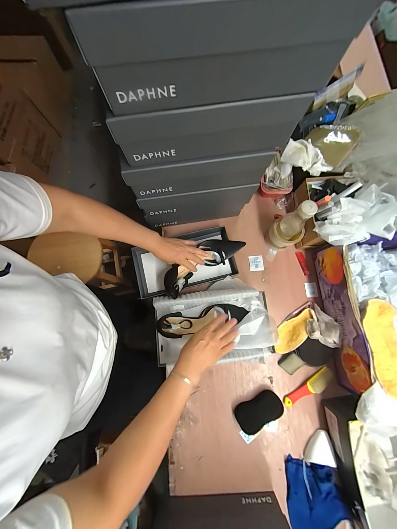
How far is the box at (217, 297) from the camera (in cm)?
52.2
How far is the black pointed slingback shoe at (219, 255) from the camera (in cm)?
56.3
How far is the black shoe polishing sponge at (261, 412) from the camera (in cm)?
52.1
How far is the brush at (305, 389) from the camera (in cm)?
52.6
